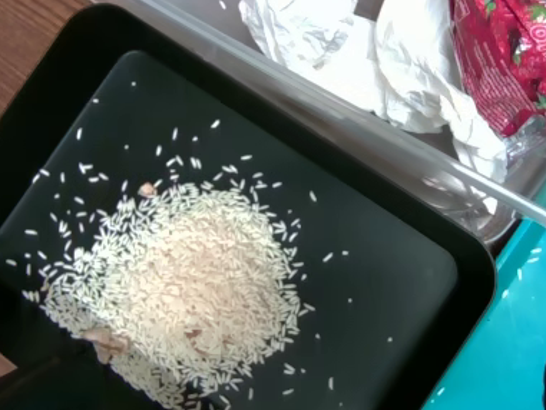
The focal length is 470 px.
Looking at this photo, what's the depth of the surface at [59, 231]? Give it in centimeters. ~30.2 cm
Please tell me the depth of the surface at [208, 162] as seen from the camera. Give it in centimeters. ~28.7 cm
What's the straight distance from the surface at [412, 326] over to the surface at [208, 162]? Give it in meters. ~0.153 m
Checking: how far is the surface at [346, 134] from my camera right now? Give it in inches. ~10.4 in
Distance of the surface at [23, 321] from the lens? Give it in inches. ~11.5 in
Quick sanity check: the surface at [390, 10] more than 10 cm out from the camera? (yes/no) yes
